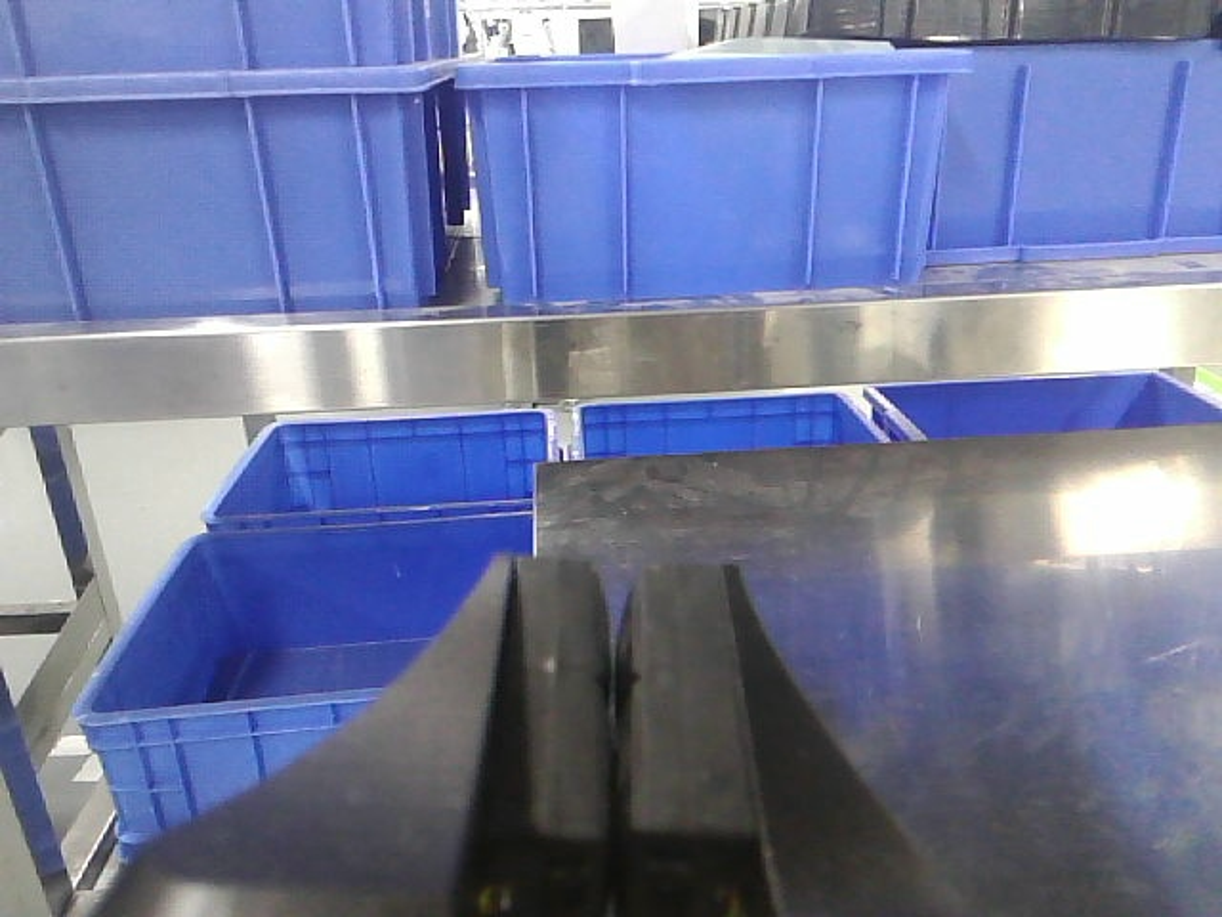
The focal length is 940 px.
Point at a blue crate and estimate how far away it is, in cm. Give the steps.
Location: (638, 176)
Edges: (477, 182), (933, 166)
Apparent span = √((933 − 477)² + (182 − 166)²) = 456 px
Real span ≈ 32.0 cm
Depth = focal length × real span / apparent span = 940 × 32.0 / 456 = 66.0 cm
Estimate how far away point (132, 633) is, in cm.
91.0
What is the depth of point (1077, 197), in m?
0.781
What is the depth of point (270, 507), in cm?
130.8
